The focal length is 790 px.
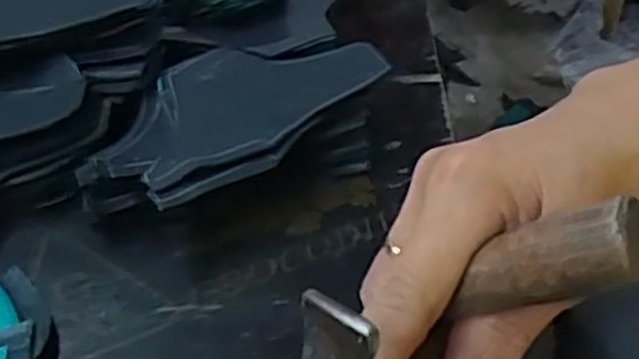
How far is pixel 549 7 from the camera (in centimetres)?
193.0

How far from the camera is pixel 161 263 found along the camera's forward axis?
0.385m

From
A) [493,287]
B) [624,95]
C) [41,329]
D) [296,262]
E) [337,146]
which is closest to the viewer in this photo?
[493,287]

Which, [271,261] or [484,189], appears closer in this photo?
[484,189]

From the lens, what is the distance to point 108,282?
1.237 feet

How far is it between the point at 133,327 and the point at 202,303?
0.103 feet

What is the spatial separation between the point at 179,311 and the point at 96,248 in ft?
0.202

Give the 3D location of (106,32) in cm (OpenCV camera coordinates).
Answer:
(-11.9, -8.2, 43.7)

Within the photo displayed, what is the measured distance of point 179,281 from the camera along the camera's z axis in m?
0.377

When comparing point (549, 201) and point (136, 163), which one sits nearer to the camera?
point (549, 201)

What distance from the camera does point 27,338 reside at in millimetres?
338

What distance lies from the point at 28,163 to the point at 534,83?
4.854 feet

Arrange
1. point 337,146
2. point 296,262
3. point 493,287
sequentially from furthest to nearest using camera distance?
1. point 337,146
2. point 296,262
3. point 493,287

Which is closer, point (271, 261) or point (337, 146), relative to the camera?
point (271, 261)

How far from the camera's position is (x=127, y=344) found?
352 mm

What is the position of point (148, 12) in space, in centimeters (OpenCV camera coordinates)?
(-9.4, -9.3, 43.3)

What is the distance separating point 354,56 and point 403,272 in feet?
0.734

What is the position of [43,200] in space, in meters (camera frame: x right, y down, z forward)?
(-0.141, 0.011, 0.409)

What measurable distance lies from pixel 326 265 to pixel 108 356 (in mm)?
106

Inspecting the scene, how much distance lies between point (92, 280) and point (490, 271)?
0.711ft

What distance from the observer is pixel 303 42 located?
45.6 centimetres

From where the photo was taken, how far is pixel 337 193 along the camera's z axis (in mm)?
421

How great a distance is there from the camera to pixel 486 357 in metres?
0.247
